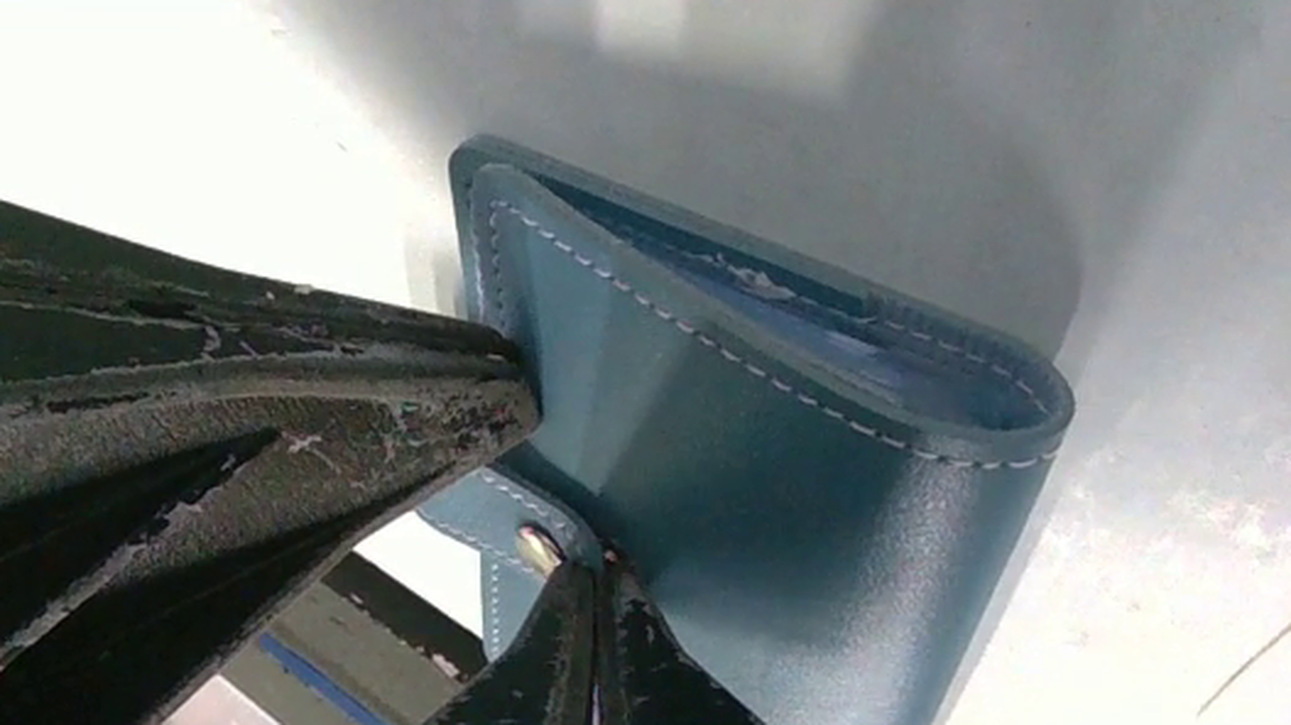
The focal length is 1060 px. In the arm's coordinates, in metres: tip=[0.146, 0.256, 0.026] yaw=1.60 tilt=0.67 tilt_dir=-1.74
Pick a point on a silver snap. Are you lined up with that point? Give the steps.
Silver snap: pixel (537, 549)
Where the gripper would land if lowered straight down: (662, 519)
Error right in the picture ≈ -0.007 m
Error up in the picture ≈ 0.006 m (as if seen from straight overhead; perspective puts the point's pixel below the landing spot)
Picture right, in the arm's axes = (cos(yaw), sin(yaw)) = (cos(1.60), sin(1.60)) = (-0.029, 1.000)
Picture up, in the arm's axes = (-sin(yaw), cos(yaw)) = (-1.000, -0.029)
Move = error right × picture right + error up × picture up = -0.007 × (-0.029, 1.000) + 0.006 × (-1.000, -0.029) = (-0.006, -0.007) m
Target = tip + move = (0.146, 0.256) + (-0.006, -0.007) = (0.140, 0.249) m
Distance to move = √((-0.006)² + (-0.007)²) = 0.009 m
Lined up (within 0.02 m)? 0.009 < 0.02, so yes
